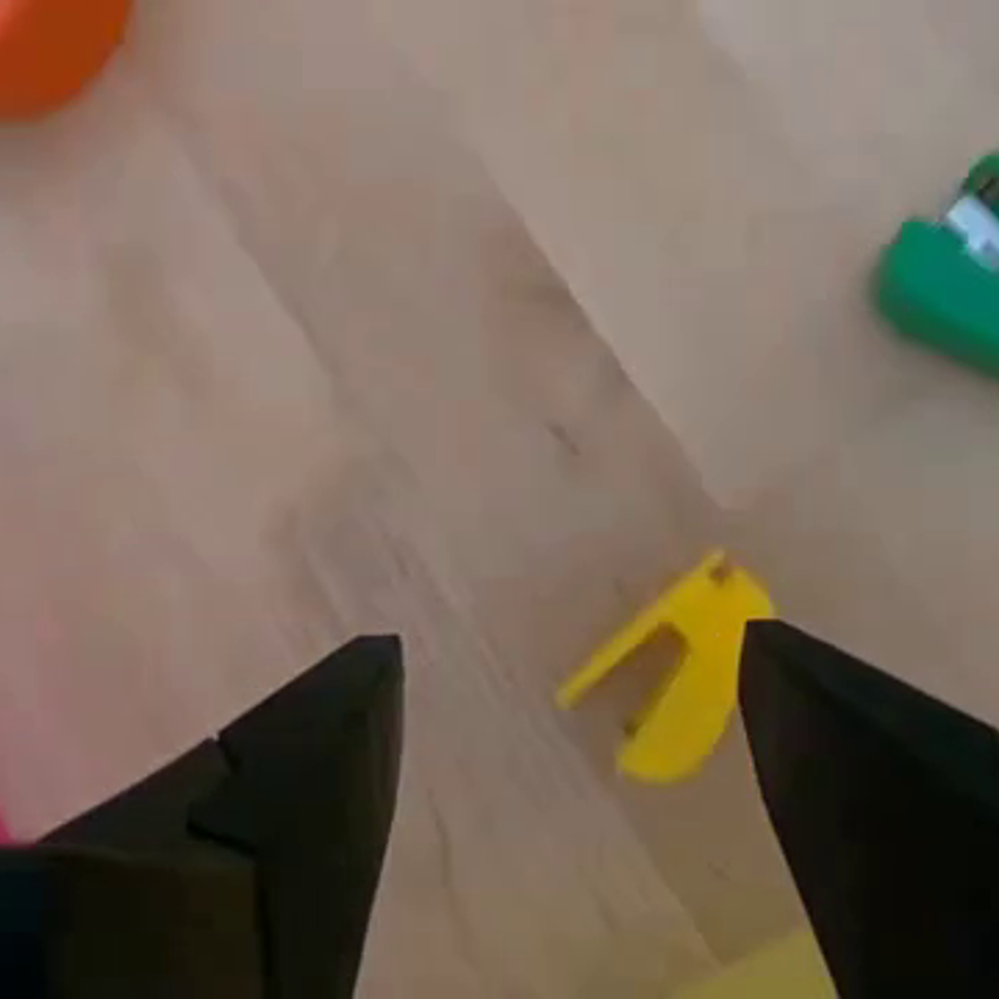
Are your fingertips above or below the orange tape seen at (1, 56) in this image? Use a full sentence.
In the image, the fingertips are below the orange tape seen at (1, 56).

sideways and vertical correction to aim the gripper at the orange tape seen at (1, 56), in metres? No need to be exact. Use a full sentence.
Lining the jaws up with the orange tape seen at (1, 56) requires a translation of 0.10 metres to the left and 0.08 metres up.

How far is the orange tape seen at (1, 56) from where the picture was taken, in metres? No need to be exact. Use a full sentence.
The depth of the orange tape seen at (1, 56) is 0.17 metres.

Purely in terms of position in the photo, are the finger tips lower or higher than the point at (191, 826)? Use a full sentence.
The finger tips are higher in the photo.

